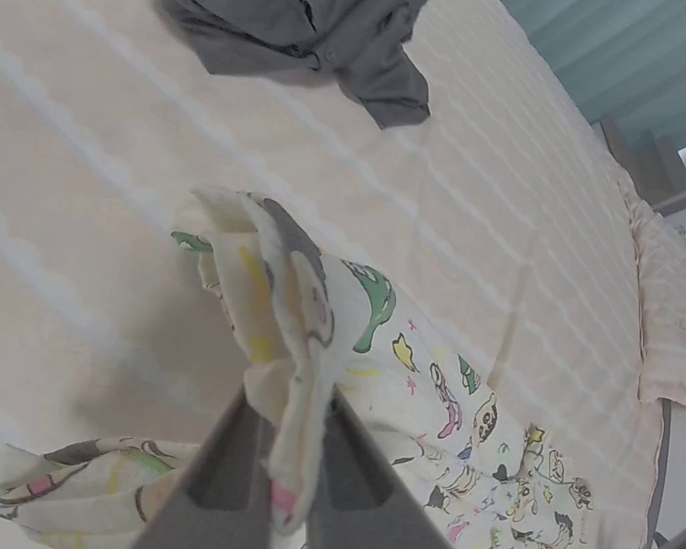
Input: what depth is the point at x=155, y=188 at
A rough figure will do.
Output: around 19 centimetres
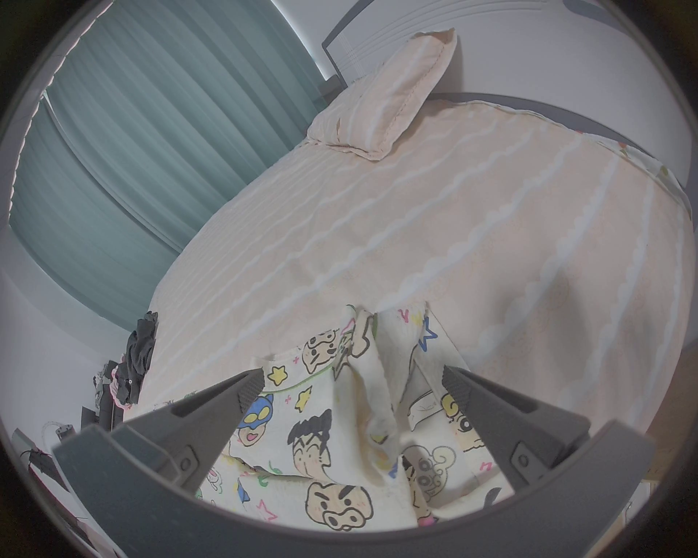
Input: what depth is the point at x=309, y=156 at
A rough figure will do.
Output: around 59 centimetres
